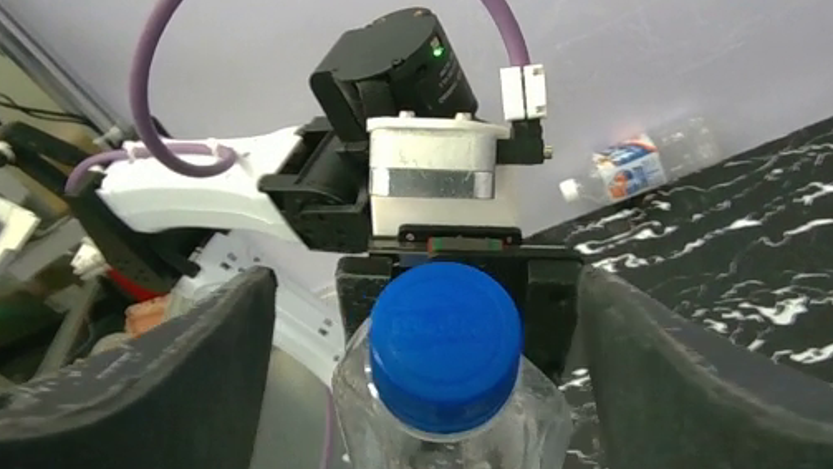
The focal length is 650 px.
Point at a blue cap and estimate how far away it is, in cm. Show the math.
Pixel: (444, 320)
Endpoints: (445, 262), (445, 433)
Size in the image = 433 - 262 = 171 px
Actual size ≈ 3.3 cm
Depth = focal length × actual size / size in the image = 650 × 3.3 / 171 = 12.5 cm
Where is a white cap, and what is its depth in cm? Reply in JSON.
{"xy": [570, 188], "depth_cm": 83.5}
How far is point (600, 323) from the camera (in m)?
0.13
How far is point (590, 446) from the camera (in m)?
0.62
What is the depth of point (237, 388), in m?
0.12
